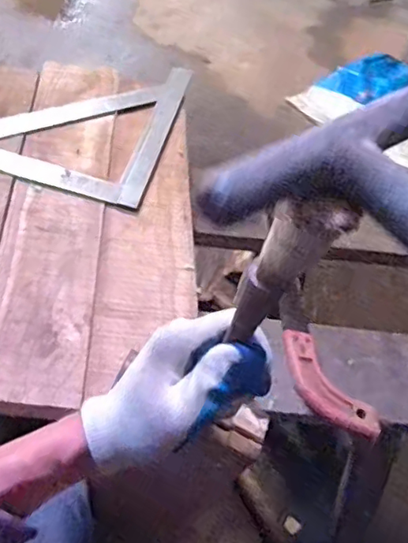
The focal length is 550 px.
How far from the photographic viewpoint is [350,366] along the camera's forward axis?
0.75 m

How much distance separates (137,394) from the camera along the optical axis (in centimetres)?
34.8

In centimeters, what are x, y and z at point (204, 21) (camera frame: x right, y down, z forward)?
(0.1, -99.5, 212.8)

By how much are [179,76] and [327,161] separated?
34.75 inches

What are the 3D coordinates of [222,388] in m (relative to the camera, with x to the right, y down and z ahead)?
(0.009, 0.069, 0.338)

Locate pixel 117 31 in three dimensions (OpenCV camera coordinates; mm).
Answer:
(-339, -946, 2056)

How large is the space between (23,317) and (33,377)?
78 millimetres

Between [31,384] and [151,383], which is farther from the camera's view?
[31,384]

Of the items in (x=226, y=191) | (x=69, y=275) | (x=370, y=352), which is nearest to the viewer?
(x=226, y=191)

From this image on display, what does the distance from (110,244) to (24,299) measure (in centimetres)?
14.6

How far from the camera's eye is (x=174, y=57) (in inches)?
79.61

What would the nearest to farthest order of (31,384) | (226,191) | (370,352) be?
1. (226,191)
2. (31,384)
3. (370,352)

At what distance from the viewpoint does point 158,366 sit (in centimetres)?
34.9

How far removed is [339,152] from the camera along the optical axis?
0.22 m

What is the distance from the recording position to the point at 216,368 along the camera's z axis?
338 millimetres

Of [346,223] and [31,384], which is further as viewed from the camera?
[31,384]

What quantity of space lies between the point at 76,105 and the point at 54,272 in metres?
0.37

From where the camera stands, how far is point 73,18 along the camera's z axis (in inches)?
83.32

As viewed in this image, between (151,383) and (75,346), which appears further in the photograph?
(75,346)

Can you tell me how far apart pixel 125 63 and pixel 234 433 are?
5.933 ft

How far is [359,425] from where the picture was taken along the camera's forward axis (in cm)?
69.3

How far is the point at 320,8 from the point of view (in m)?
2.13

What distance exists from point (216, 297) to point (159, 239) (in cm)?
61.8
